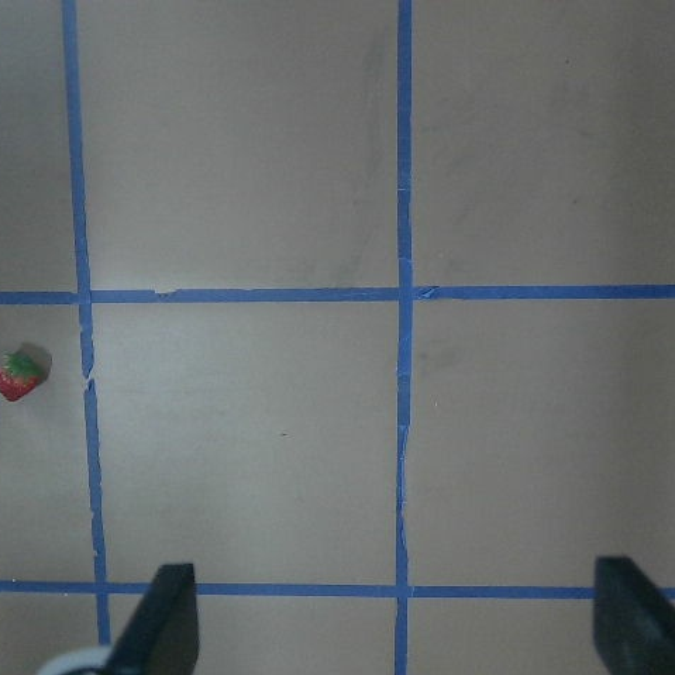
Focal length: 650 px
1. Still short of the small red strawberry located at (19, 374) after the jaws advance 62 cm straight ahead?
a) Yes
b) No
b
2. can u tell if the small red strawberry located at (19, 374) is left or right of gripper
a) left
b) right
a
